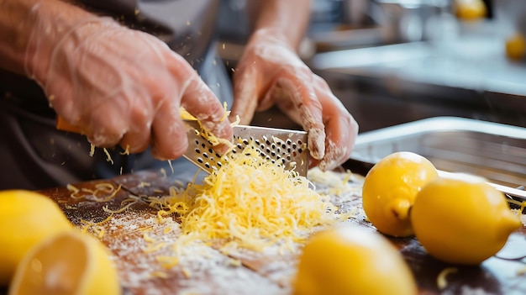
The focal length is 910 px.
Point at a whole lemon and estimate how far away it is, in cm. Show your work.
Location: (462, 219)
Edges: (412, 210), (518, 229)
Apparent span = sqrt((518 - 412)^2 + (229 - 210)^2) = 108 px
Physical span: about 7.8 cm
Depth = focal length * physical span / apparent span = 910 * 7.8 / 108 = 65.7 cm
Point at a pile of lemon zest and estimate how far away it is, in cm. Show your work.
Location: (249, 204)
Edges: (156, 206), (331, 204)
Apparent span = sqrt((331 - 156)^2 + (206 - 204)^2) = 175 px
Physical span: about 14.4 cm
Depth = focal length * physical span / apparent span = 910 * 14.4 / 175 = 74.9 cm
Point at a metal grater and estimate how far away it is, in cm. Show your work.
Location: (244, 135)
Edges: (188, 145), (306, 148)
Apparent span = sqrt((306 - 188)^2 + (148 - 145)^2) = 118 px
Physical span: about 10.5 cm
Depth = focal length * physical span / apparent span = 910 * 10.5 / 118 = 81.0 cm
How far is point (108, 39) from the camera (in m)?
0.73
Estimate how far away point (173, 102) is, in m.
0.73
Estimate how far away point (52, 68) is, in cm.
73.3
